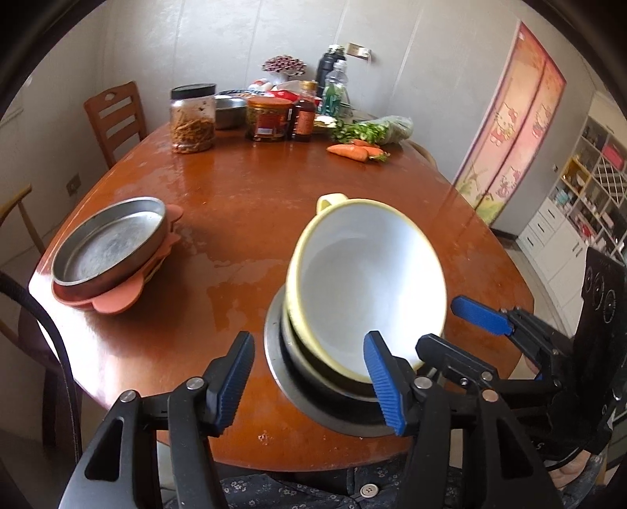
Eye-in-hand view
The depth offset of the steel pan seen at [109, 238] relative to the steel bowl seen at [313, 375] is 6.3 centimetres.
The orange plate seen at [117, 301] appears at a camera distance of 12.8 centimetres.
Relative to the camera, point [240, 443] sits at a depth of 13.6 centimetres.
